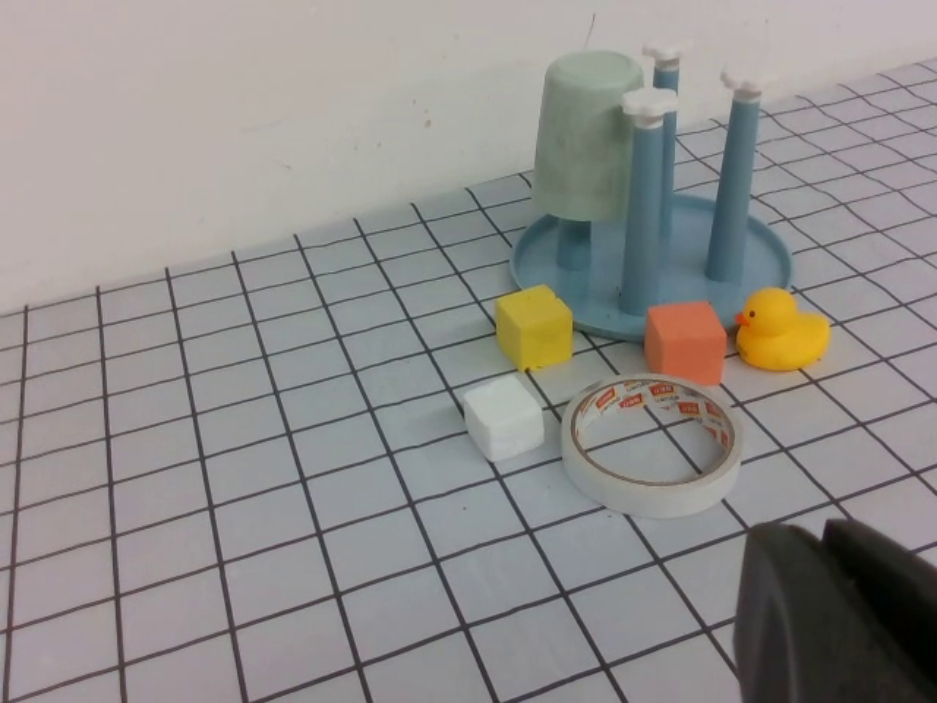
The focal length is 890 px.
1. the orange block, width
(Unit: mm) A rough figure will do.
42 mm wide.
2. what depth is the orange block at
(Unit: mm) A rough figure will do.
Looks like 456 mm.
